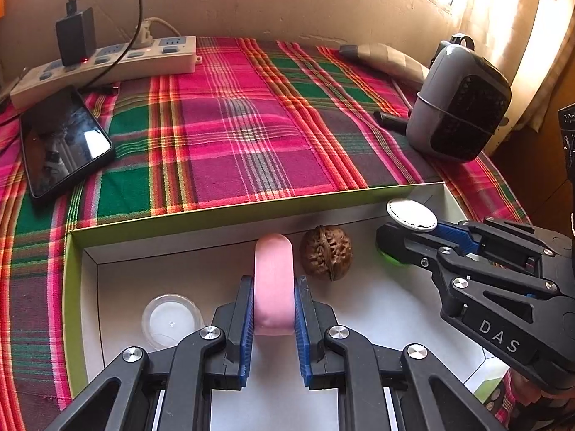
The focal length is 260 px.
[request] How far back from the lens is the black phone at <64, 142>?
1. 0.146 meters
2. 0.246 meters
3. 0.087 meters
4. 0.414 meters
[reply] 1. 0.146 meters
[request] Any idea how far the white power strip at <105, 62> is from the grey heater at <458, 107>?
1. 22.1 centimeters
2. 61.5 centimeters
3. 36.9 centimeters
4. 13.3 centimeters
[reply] 3. 36.9 centimeters
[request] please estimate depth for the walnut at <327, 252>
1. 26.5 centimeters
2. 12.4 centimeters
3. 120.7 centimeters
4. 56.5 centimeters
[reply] 2. 12.4 centimeters
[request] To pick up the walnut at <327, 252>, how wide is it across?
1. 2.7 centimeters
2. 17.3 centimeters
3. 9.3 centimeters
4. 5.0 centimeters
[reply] 1. 2.7 centimeters
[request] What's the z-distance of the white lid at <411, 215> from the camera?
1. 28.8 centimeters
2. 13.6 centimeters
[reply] 2. 13.6 centimeters
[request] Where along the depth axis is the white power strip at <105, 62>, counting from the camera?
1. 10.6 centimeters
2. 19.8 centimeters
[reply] 2. 19.8 centimeters
